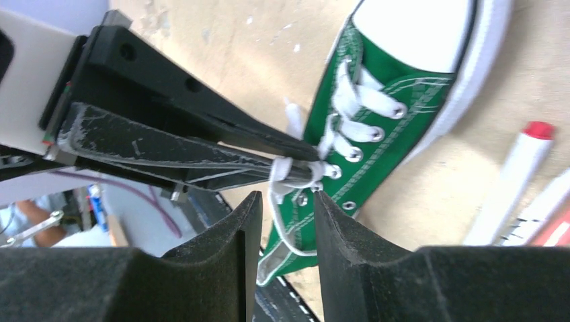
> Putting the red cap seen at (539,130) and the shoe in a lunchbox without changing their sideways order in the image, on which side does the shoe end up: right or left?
left
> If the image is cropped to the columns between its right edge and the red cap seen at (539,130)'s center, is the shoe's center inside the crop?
no
